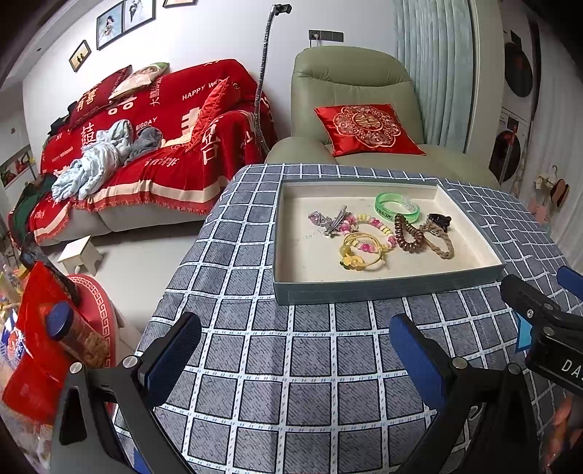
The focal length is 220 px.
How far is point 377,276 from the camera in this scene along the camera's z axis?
0.768 ft

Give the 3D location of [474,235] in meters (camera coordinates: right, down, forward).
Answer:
(0.268, -0.020, 0.255)

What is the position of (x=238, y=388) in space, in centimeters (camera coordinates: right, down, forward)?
(-4.6, 11.5, 15.7)

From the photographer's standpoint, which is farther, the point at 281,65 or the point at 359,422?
the point at 281,65

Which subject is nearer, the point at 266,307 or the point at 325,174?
the point at 266,307

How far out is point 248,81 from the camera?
1.16 m

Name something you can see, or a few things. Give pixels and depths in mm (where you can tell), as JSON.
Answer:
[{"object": "silver hair clip", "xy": [329, 221], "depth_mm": 293}, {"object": "red-covered sofa", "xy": [173, 173], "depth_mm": 853}, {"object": "braided tan hair tie", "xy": [439, 240]}, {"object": "brown coil hair tie", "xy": [409, 233]}, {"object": "charm", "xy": [359, 253], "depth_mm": 260}, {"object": "shallow grey-green tray", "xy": [383, 289], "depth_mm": 200}]

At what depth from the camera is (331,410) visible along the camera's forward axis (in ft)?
0.46

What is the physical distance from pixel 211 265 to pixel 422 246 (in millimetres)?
272

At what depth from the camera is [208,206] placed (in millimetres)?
892

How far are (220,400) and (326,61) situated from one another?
1.42 metres

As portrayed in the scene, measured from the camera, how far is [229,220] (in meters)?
0.32

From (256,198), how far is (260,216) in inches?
1.93

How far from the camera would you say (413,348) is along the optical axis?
7.5 cm

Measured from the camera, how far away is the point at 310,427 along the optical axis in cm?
13.0

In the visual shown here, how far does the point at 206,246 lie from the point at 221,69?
1.44 m

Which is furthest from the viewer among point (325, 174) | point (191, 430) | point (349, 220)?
point (325, 174)

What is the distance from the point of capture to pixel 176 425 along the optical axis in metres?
0.12
